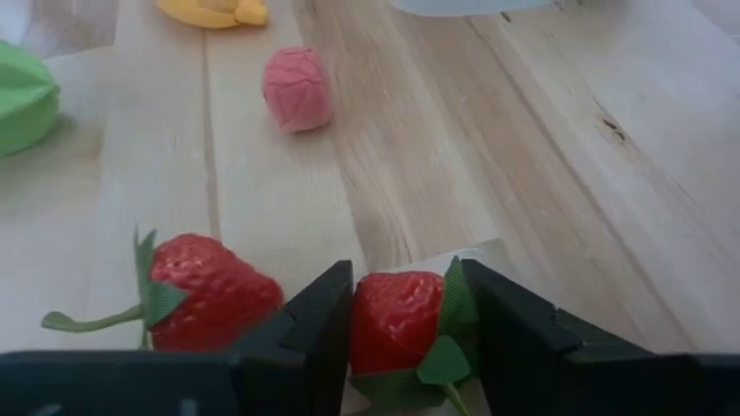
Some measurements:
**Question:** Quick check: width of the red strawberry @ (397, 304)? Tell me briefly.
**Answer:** Somewhere near 20 mm.

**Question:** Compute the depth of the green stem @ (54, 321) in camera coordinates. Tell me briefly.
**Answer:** Close to 112 mm.

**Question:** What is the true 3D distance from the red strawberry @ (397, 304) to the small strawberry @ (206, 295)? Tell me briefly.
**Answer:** Estimated: 45 mm.

